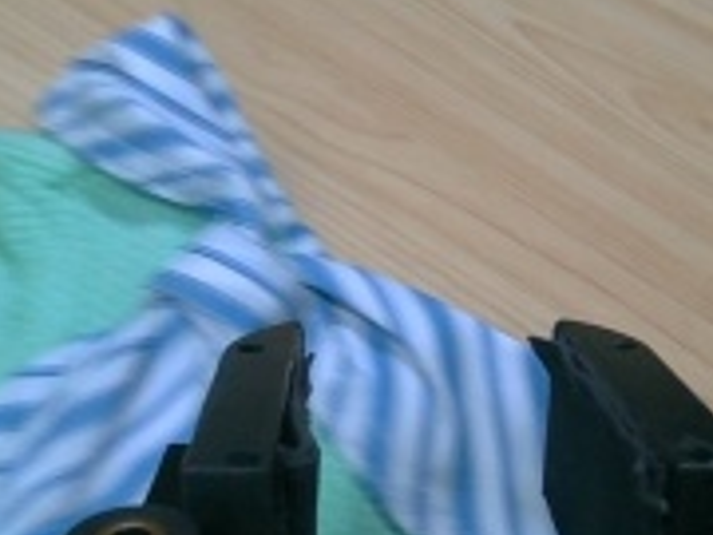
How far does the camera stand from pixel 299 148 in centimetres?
20.6

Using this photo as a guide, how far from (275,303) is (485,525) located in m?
0.05

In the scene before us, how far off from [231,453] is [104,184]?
0.394 ft

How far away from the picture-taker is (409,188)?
20.2 cm

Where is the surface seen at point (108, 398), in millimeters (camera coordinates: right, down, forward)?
(-38, 20, 132)

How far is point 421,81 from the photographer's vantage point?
0.23 m

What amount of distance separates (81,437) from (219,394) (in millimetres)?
53

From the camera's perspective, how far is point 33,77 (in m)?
0.21

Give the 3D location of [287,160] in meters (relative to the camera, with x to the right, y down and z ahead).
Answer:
(-0.016, -0.025, 0.203)

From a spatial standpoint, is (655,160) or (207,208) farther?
(655,160)

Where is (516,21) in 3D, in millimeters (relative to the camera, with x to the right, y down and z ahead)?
(45, -69, 248)

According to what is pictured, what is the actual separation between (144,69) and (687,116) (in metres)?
0.14

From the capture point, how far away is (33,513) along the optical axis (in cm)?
11.6

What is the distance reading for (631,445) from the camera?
0.243 feet

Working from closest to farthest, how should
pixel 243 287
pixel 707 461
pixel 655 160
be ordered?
pixel 707 461, pixel 243 287, pixel 655 160

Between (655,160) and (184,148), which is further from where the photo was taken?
(655,160)

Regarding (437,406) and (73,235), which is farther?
(73,235)

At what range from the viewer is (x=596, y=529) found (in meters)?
0.08

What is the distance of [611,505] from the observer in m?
0.08

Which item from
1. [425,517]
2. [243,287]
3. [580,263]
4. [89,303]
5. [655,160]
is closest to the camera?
[425,517]

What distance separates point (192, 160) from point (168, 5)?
3.14 inches

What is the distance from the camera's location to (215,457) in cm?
7.1

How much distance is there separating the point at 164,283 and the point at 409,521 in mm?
58
